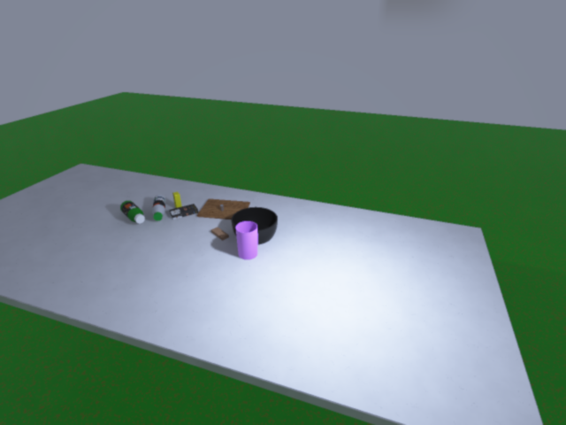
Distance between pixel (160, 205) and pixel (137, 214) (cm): 9cm
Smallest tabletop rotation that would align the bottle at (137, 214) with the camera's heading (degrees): 43°
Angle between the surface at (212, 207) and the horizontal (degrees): 1°
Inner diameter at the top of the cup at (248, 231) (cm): 6cm
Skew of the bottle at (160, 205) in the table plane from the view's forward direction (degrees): 15°
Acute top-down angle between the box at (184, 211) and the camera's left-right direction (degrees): 30°
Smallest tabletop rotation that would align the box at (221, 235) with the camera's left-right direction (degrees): 47°
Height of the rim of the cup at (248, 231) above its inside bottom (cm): 9cm
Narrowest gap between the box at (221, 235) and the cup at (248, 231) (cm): 8cm
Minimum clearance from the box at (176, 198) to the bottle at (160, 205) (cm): 3cm
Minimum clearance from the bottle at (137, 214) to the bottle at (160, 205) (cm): 3cm
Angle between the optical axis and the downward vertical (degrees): 59°
